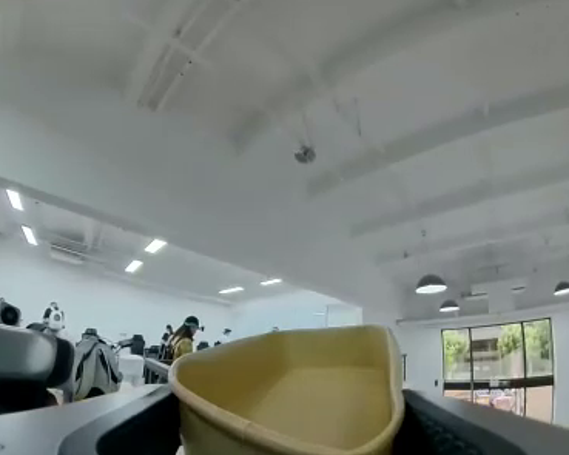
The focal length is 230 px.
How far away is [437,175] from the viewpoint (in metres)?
3.359

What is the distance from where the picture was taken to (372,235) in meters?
4.801

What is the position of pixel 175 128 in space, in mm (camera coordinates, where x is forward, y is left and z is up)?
(2568, 1245, 1177)

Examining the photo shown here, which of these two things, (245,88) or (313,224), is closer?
(245,88)

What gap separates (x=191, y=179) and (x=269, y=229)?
1.242 metres

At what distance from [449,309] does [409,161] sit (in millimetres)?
4310

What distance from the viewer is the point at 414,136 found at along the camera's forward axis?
2.976 meters

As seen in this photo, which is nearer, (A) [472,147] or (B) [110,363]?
(B) [110,363]

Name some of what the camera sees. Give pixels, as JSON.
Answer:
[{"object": "empty container", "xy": [292, 407]}]

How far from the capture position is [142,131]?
226.3 cm

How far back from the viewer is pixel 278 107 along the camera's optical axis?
2660 mm

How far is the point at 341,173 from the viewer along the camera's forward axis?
3.652 m

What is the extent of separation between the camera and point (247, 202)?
3.155m

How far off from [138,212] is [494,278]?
7434mm

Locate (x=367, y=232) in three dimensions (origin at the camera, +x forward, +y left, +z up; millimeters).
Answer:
(4649, -1693, -59)

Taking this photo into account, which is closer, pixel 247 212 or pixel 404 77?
pixel 404 77

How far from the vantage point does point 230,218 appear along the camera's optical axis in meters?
2.894

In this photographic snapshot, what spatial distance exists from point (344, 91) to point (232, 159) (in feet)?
5.279
